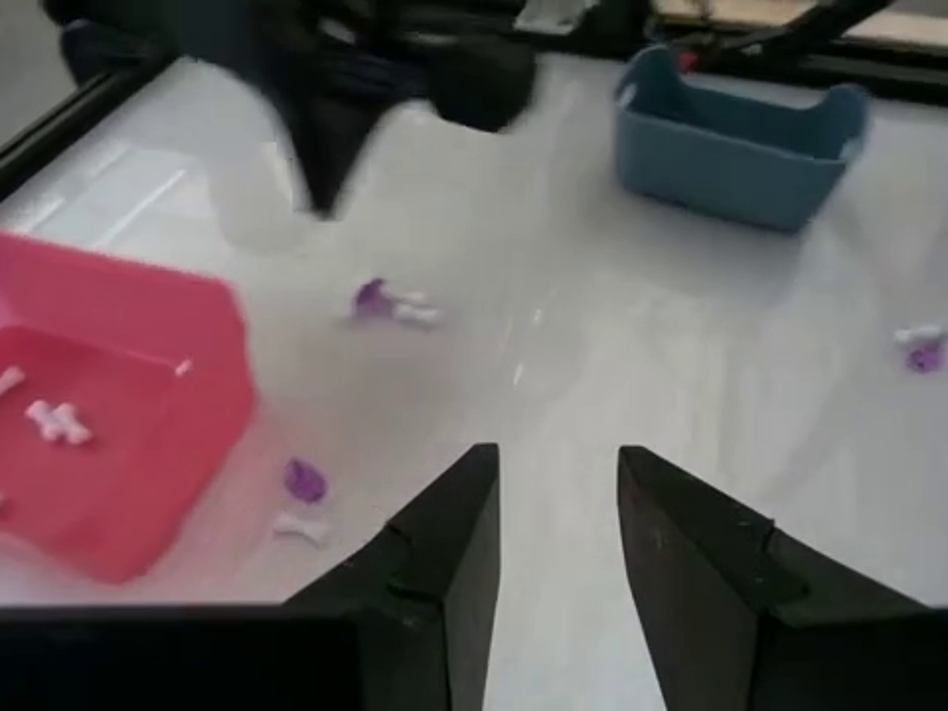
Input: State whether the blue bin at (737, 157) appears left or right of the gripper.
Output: The blue bin at (737, 157) lies to the gripper's right.
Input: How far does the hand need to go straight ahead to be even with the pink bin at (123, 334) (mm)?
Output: To be level with the pink bin at (123, 334), the gripper must still advance 215 millimetres.
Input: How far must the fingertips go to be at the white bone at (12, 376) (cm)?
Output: From the fingertips, the distance to the white bone at (12, 376) comes to 33.3 centimetres.
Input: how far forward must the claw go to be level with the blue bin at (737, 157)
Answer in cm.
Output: Counting only the direction the gripper points, the blue bin at (737, 157) is ahead of the jaw tips by 29.8 centimetres.
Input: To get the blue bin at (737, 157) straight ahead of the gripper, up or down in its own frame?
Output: In the gripper's own frame, the vertical direction toward the blue bin at (737, 157) is up.
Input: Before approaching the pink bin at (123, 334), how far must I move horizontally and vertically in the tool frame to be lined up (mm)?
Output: To line the gripper up with the pink bin at (123, 334) in its own frame, it should move 206 millimetres left and 43 millimetres down.
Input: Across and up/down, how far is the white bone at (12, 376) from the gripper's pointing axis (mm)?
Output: In the tool frame, pointing the fingers straight at the white bone at (12, 376) calls for a shift of 259 millimetres left and 61 millimetres down.
